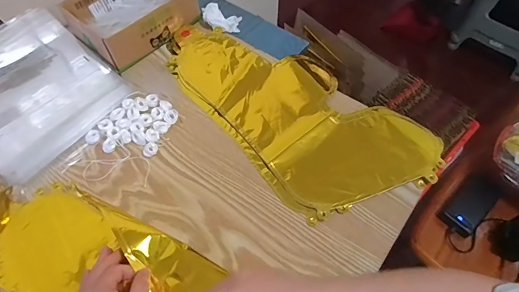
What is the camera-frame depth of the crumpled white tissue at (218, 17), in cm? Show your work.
Opposite edges: (201, 9), (240, 31)
Real span parallel to the image plane ≈ 7.9 cm
Span in pixels = √((240 - 201)² + (31 - 9)²) = 45 px
Focal length ≈ 360 px
Depth = focal length · real span / span in pixels = 360 · 7.9 / 45 = 63.2 cm
